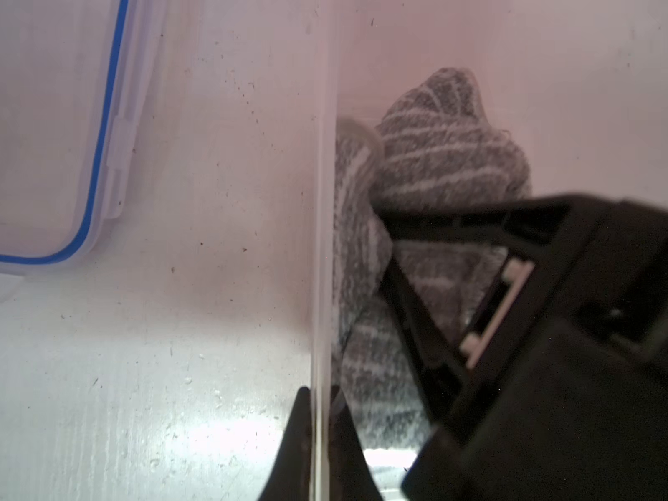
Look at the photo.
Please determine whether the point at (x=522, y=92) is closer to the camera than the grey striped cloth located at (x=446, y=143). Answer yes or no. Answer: No
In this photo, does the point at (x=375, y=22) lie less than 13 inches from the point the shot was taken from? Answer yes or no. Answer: Yes
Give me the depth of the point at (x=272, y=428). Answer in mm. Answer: About 152 millimetres
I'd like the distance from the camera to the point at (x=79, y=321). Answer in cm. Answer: About 12.1 centimetres
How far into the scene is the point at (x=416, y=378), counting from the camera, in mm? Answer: About 95 millimetres
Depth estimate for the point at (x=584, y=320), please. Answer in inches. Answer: About 2.5 inches
